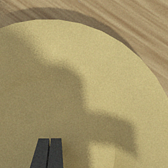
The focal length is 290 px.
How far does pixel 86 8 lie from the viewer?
19.2cm

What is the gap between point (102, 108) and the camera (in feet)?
0.569

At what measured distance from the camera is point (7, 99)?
0.181 meters

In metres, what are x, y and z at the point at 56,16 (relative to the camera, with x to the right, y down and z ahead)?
(-0.018, -0.045, 0.193)

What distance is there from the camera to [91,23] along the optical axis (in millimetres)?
190

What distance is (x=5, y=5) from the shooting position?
0.199m

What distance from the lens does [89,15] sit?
19.1 centimetres

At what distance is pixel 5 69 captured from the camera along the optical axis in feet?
0.587

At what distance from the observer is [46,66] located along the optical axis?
179 mm

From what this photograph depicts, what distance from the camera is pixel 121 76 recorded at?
16.7 cm
